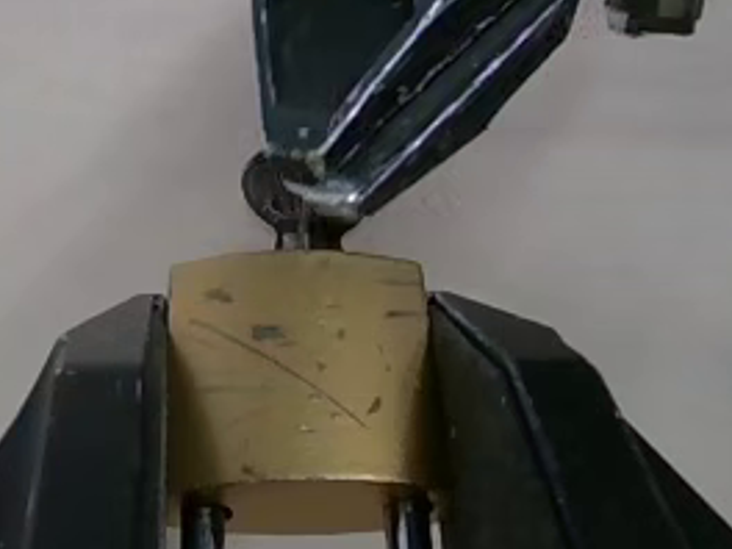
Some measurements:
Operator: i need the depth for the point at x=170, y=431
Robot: 92 millimetres
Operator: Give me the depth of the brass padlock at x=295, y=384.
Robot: 92 millimetres
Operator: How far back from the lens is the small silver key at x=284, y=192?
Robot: 98 millimetres
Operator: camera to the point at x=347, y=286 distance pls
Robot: 99 millimetres
